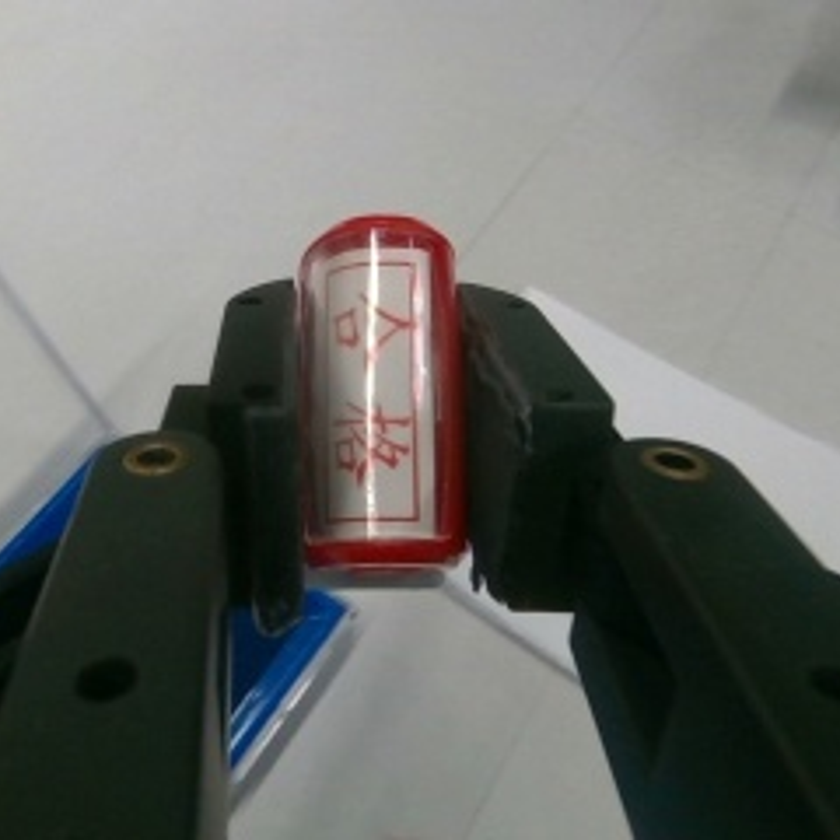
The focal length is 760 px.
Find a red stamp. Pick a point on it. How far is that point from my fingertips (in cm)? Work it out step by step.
Where the fingertips would meet: at (355, 387), depth ≈ 10.8 cm
Red stamp: at (376, 414), depth ≈ 9.9 cm
Forward = object depth − fingertip depth = 9.9 − 10.8 = -0.9 cm
Right of the fingertips ≈ 0.2 cm
Down from the fingertips ≈ 0.4 cm
Total distance = √(forward² + right² + down²) = √((-0.9)² + 0.2² + 0.4²) = 1.0 cm
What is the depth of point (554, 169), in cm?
29.7
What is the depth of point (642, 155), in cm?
30.3
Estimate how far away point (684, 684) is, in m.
0.06
